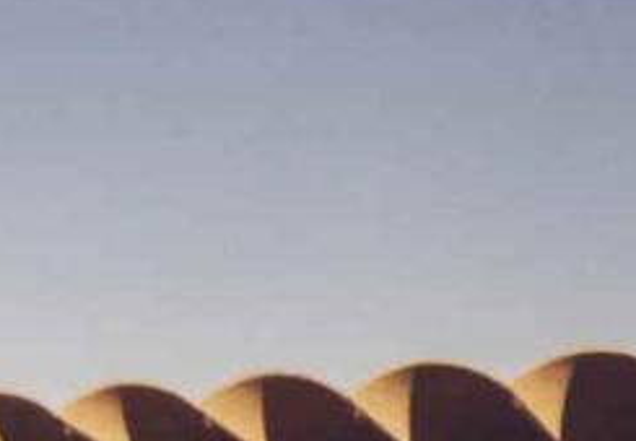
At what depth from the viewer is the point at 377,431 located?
60023 mm

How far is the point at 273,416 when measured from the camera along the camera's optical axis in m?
61.5

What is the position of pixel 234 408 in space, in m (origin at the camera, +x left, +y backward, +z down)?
(2.85, -61.28, 6.48)

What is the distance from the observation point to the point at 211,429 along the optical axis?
62772 millimetres

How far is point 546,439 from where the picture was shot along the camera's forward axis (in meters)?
59.2

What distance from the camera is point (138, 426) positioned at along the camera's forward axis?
210 ft

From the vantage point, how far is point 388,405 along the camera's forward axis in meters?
58.5

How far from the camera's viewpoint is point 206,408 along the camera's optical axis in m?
61.2

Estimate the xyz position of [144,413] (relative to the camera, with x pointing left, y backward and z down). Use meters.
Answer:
(6.22, -63.56, 6.92)

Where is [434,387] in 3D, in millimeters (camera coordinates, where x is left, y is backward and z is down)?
(-3749, -57667, 5389)

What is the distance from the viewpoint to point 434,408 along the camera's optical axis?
58.7 metres

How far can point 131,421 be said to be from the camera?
6407cm
